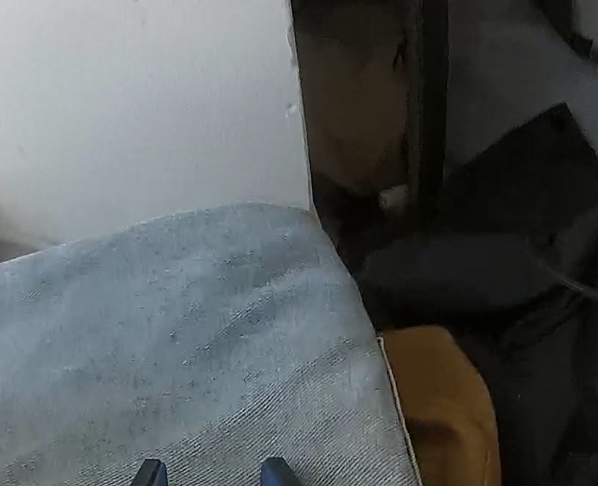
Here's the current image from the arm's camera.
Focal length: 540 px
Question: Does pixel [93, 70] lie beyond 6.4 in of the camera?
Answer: Yes.

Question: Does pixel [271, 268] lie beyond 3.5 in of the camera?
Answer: Yes.

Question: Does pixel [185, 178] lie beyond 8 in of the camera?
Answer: Yes.

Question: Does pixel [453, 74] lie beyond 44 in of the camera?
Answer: No.

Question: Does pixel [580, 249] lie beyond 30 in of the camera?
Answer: No.

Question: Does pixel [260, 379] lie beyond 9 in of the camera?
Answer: No.

